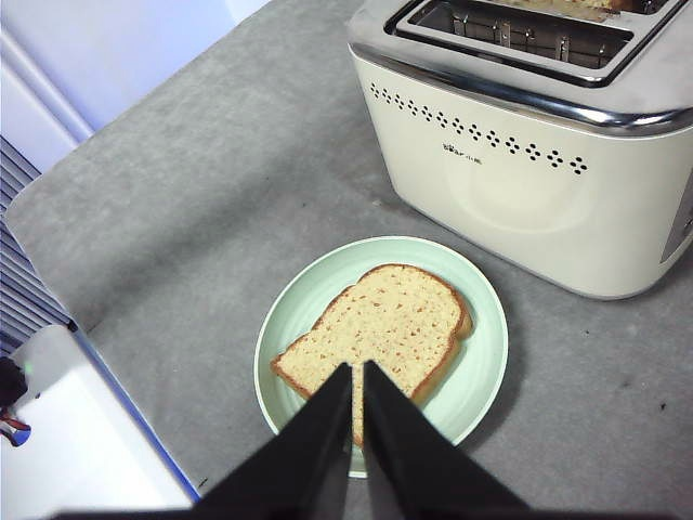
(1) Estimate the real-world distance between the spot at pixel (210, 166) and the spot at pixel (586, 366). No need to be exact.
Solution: 19 inches.
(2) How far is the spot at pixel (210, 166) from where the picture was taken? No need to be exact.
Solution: 24 inches.
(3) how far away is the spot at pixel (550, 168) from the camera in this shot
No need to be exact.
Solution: 11 inches.
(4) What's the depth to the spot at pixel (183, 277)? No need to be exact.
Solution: 20 inches.
